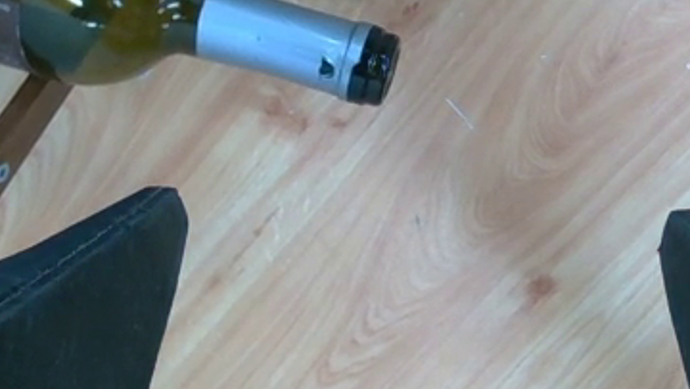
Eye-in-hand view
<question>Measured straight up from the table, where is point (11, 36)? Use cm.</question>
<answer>About 18.1 centimetres</answer>
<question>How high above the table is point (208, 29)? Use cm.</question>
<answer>About 16.4 centimetres</answer>
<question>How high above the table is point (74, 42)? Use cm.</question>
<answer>About 17.5 centimetres</answer>
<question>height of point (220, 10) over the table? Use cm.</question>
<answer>About 16.3 centimetres</answer>
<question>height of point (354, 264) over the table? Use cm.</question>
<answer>About 0.0 centimetres</answer>
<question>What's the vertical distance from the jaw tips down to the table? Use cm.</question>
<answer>About 29.8 centimetres</answer>
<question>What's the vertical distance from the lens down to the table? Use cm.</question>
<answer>About 44.5 centimetres</answer>
